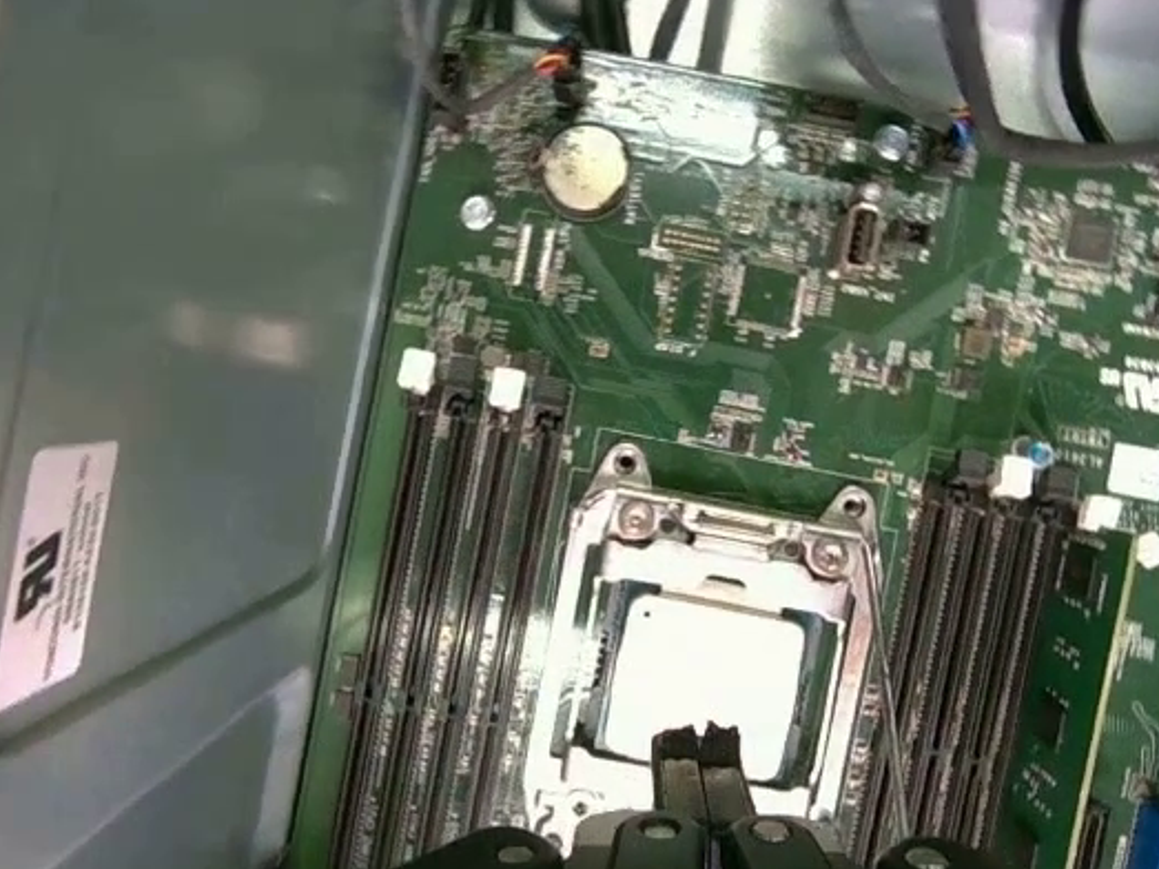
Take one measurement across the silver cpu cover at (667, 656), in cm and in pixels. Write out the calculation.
Actual span: about 7.5 cm
Opposite edges: (552, 636), (860, 691)
Span in the image = sqrt((860 - 552)^2 + (691 - 636)^2) = 313 px
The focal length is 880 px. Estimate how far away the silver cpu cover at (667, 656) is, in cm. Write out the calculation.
Depth = focal length * actual span / span in the image = 880 * 7.5 / 313 = 21.1 cm
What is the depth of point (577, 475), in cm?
21.1
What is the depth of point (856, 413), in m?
0.210
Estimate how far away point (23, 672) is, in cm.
9.9
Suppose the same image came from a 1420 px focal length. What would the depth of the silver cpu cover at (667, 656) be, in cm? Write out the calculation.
Depth = focal length * actual span / span in the image = 1420 * 7.5 / 313 = 34.0 cm
